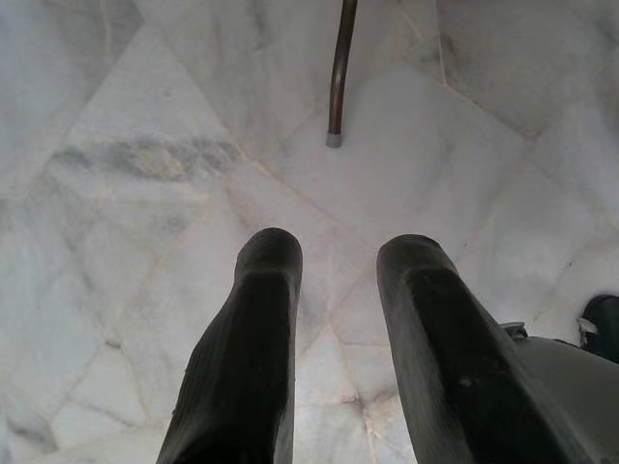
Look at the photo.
pixel of the table leg = (338,72)
